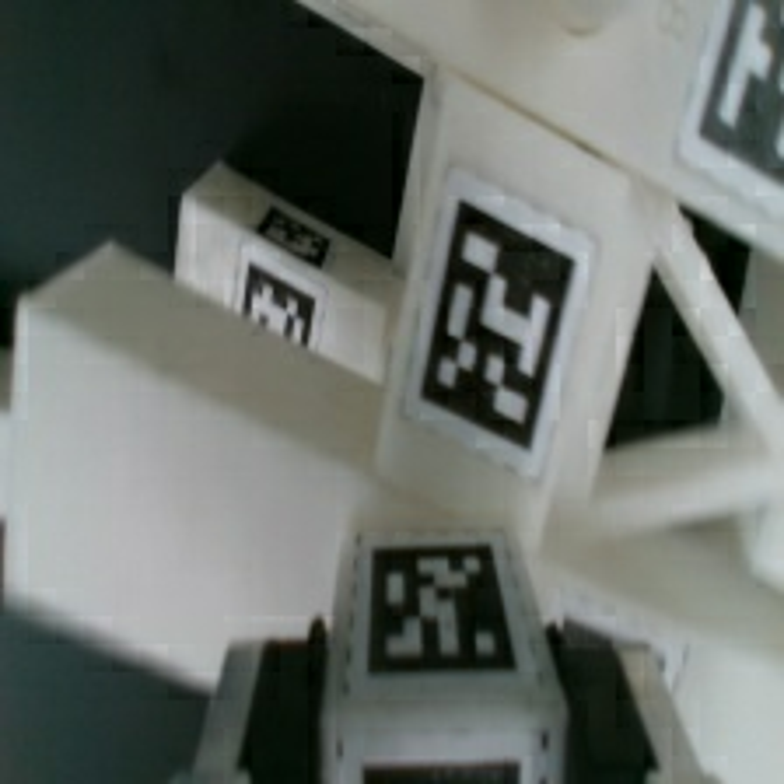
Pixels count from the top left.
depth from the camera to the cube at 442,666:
7cm
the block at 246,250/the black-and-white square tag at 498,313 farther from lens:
the block
